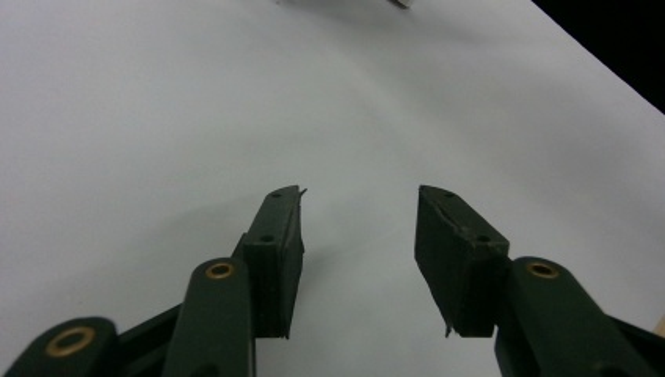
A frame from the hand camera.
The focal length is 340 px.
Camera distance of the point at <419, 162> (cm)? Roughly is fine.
~19 cm.
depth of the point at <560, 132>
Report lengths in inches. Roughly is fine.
~11 in.
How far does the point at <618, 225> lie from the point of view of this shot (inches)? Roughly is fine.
~9 in.
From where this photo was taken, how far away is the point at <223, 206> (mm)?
~133 mm.
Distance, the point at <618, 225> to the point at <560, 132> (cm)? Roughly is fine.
~8 cm.
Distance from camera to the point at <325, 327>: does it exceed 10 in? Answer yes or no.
No.
